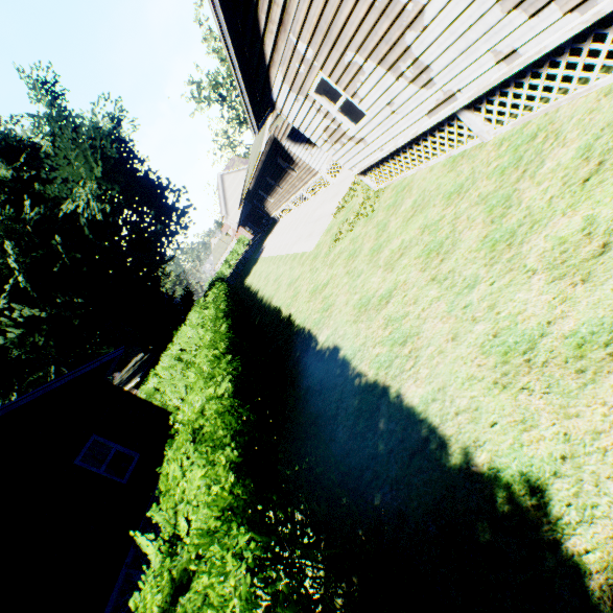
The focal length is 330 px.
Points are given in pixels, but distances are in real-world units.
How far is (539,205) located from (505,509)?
12.7ft

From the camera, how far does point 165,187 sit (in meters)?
31.5

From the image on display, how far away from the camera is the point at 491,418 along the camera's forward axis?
354cm

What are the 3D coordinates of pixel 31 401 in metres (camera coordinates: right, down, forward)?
(-8.29, 2.87, 9.85)

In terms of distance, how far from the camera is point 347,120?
9042 mm

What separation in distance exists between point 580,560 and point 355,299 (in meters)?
6.12

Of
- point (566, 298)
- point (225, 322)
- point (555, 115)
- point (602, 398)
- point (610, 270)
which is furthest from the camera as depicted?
point (225, 322)

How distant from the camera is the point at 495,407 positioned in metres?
3.57

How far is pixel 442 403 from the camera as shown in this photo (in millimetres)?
4186

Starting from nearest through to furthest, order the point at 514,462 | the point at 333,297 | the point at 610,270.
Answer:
the point at 514,462 < the point at 610,270 < the point at 333,297

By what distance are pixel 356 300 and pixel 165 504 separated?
221 inches

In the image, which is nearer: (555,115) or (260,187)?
(555,115)

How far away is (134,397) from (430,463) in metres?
11.5

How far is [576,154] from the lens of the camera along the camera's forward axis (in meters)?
4.61

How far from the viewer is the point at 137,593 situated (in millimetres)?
2815

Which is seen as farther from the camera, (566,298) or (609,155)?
(609,155)

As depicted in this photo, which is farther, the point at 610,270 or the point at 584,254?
the point at 584,254

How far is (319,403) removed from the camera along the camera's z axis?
682 centimetres

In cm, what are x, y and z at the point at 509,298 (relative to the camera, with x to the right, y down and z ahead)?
(251, -10, 422)

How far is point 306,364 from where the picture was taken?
8472 mm

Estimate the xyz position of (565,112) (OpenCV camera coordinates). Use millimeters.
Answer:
(4019, -3016, 5317)

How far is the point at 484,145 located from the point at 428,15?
2.70 metres

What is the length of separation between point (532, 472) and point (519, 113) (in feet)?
19.8
